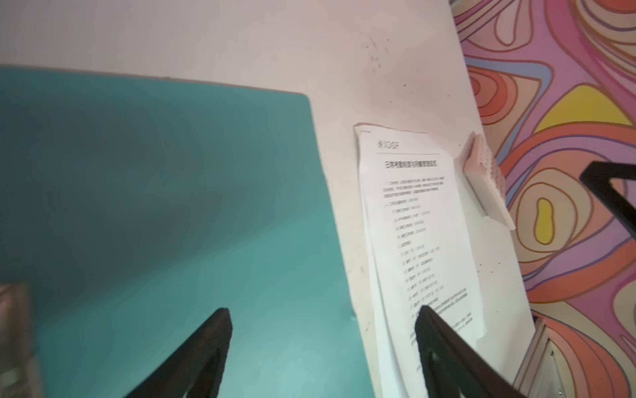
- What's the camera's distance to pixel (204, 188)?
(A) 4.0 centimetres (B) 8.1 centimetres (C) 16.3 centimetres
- (C) 16.3 centimetres
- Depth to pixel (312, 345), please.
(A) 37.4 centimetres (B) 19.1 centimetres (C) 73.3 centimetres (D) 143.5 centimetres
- (B) 19.1 centimetres
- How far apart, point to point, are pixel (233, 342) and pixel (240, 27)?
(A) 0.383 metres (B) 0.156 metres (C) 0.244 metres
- (C) 0.244 metres
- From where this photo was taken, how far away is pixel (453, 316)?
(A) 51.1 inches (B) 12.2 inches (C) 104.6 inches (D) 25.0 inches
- (B) 12.2 inches
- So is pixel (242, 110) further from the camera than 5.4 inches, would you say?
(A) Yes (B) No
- (A) Yes
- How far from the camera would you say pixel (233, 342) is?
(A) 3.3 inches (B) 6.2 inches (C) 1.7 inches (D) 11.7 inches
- (B) 6.2 inches
